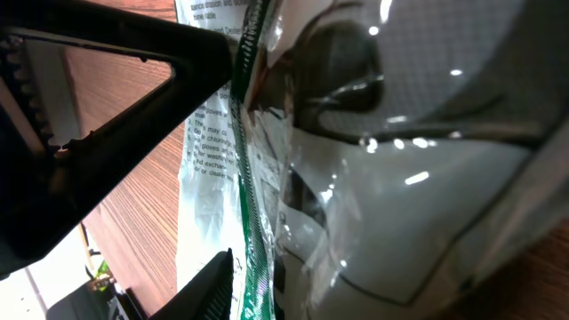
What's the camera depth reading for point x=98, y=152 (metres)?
0.077 m

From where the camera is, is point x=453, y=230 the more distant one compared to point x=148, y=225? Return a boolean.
false

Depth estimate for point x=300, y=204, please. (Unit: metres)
0.098 m

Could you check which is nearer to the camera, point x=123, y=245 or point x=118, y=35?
point x=118, y=35

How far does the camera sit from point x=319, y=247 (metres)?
0.096 m

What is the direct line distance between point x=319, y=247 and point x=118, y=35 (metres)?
0.085 m

